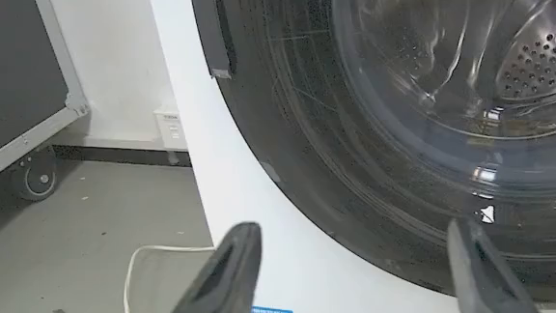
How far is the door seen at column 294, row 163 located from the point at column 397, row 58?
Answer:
About 12 centimetres, straight-line.
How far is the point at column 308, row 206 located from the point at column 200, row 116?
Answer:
About 13 centimetres, straight-line.
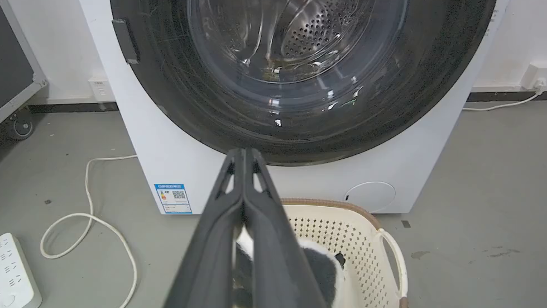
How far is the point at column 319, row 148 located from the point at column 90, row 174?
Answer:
About 74 centimetres, straight-line.
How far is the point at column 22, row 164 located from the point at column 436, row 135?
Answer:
About 122 centimetres, straight-line.
